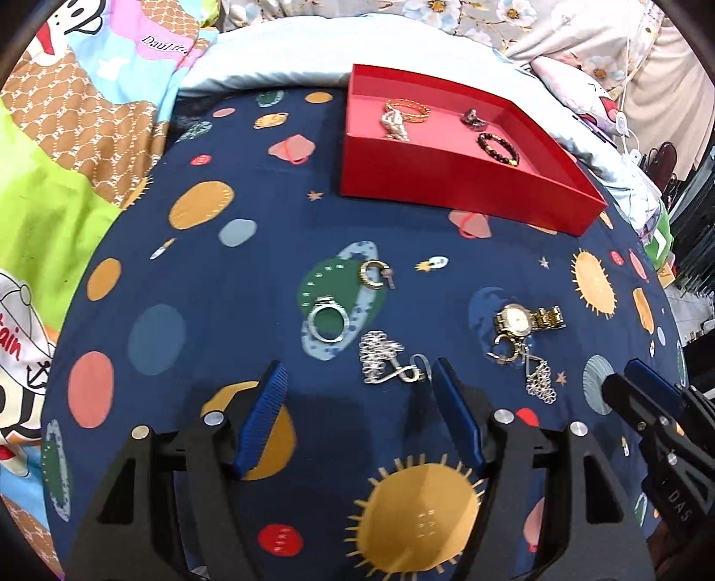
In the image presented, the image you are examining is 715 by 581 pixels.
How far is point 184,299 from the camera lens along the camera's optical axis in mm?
135

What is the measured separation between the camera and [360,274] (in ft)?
0.51

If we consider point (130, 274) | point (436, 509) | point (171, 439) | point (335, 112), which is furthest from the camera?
point (335, 112)

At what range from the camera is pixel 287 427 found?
11.1cm

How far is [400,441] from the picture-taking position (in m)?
0.11

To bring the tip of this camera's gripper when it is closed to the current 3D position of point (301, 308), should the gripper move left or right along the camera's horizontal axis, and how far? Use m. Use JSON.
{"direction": "left", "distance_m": 0.029}

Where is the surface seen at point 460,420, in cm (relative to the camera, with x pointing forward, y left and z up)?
(7.9, -3.4, -4.3)

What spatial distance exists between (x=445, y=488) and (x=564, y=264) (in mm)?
198

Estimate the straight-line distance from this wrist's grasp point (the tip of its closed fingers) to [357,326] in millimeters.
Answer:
19

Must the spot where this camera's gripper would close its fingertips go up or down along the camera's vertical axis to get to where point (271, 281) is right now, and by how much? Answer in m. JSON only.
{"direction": "up", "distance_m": 0.040}

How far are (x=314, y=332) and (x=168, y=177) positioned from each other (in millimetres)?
204

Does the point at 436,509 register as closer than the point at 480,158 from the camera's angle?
Yes

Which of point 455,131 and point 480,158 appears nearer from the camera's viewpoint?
point 480,158

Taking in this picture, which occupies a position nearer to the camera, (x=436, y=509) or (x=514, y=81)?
(x=436, y=509)

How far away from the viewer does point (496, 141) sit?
28.9 cm

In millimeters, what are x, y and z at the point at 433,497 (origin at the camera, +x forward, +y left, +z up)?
(99, -36, -97)

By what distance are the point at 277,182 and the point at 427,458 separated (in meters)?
0.20

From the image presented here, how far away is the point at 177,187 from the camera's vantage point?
18.4 cm

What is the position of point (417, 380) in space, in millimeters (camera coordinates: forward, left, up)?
(129, -30, -44)

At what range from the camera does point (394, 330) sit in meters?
0.14

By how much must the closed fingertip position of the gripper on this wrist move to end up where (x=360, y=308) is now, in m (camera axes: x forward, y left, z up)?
(0.016, -0.002, 0.025)

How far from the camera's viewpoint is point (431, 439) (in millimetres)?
115

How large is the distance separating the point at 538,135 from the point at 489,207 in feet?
0.63

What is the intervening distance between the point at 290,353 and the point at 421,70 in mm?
453

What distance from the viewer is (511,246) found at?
0.610 feet

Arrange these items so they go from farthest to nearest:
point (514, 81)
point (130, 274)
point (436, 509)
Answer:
point (514, 81)
point (130, 274)
point (436, 509)

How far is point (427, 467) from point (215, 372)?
0.11 metres
